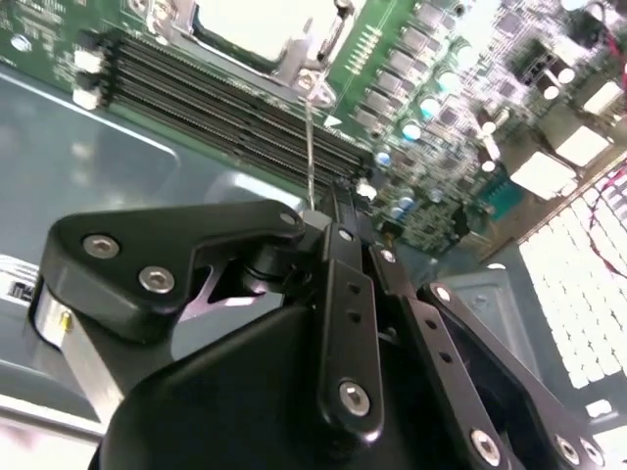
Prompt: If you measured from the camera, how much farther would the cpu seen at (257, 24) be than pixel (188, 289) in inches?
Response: 3.6 inches.

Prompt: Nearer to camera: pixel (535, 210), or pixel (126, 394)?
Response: Pixel (126, 394).

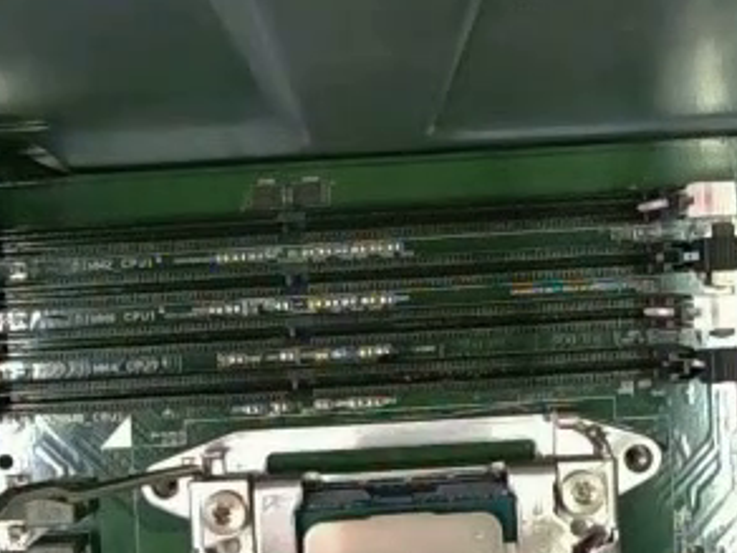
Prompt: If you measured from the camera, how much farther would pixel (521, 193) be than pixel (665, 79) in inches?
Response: 1.9 inches.

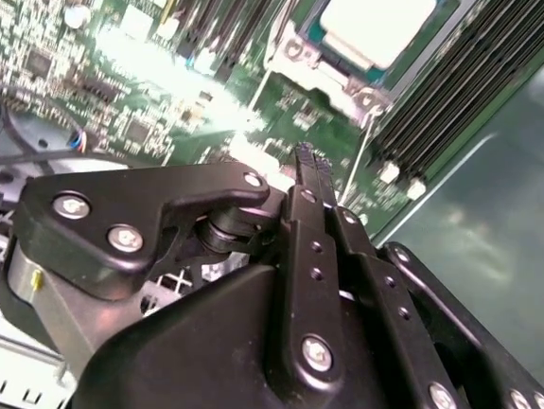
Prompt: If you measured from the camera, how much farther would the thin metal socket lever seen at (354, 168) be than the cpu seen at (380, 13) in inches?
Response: 2.0 inches.

